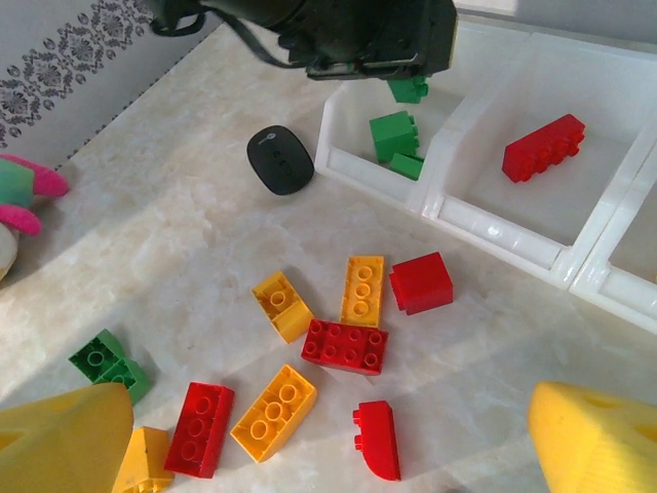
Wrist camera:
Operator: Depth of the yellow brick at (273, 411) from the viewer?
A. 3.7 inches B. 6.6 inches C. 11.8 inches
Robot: C
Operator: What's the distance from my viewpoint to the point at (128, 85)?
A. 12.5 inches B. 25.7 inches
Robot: B
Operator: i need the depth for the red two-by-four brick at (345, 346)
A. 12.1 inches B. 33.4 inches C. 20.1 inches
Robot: A
